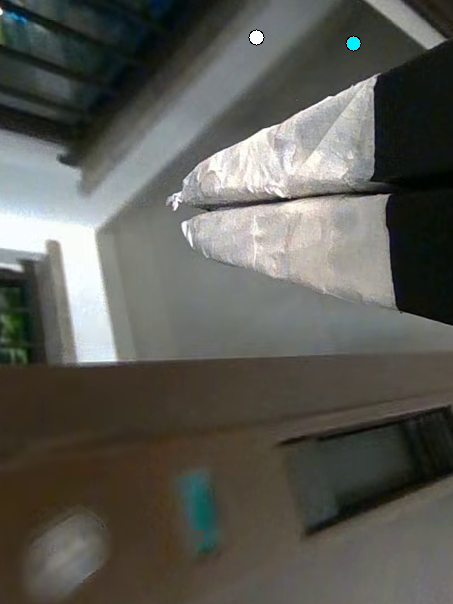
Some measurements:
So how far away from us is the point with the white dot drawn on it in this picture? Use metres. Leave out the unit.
1.48
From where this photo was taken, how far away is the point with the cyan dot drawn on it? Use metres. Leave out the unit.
1.40
